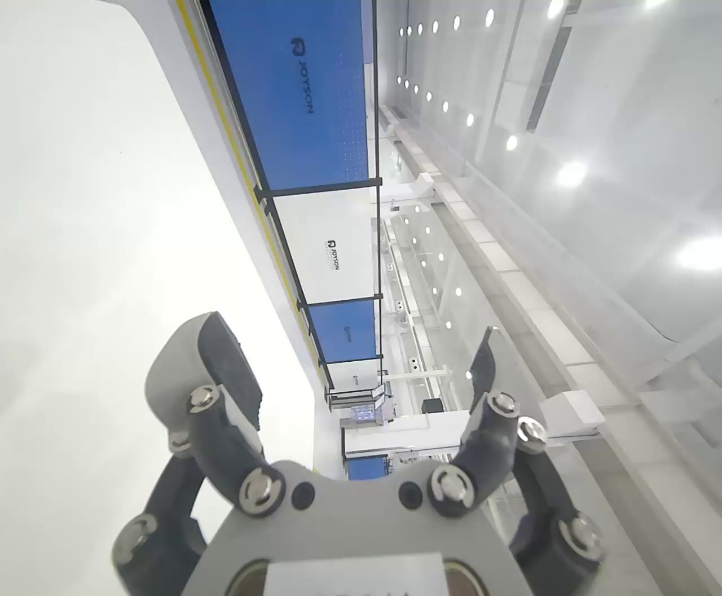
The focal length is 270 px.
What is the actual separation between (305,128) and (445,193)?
435.5cm

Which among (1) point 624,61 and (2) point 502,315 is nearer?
(1) point 624,61

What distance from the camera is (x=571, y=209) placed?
3373mm

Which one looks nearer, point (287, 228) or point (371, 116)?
point (371, 116)

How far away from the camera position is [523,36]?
142.69 inches

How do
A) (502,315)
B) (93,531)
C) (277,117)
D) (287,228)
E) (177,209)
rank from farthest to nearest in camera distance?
(502,315)
(287,228)
(277,117)
(177,209)
(93,531)

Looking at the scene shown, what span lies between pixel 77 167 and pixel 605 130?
14.925 feet

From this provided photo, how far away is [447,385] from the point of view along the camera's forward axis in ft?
18.89

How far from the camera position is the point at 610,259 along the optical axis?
2.99 meters

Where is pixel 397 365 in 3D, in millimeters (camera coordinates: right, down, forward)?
(1007, 1207, 6029)

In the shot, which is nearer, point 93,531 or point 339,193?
point 93,531

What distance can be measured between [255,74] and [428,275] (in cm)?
594.6

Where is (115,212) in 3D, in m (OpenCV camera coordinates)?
(-0.227, -0.096, 0.237)

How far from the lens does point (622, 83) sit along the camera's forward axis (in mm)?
2560

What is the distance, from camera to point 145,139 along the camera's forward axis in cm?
28.1

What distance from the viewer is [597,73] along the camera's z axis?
2.79 meters

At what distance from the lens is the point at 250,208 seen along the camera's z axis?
7.160 ft

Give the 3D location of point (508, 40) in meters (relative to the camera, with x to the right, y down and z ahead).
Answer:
(2.419, -4.318, 3.857)

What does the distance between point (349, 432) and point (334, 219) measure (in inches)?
149.30

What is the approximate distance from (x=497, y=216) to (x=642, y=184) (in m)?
2.20

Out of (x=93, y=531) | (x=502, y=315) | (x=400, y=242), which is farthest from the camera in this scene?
(x=400, y=242)

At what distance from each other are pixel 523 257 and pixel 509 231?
1.795 ft

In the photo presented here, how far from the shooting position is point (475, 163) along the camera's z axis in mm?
5080
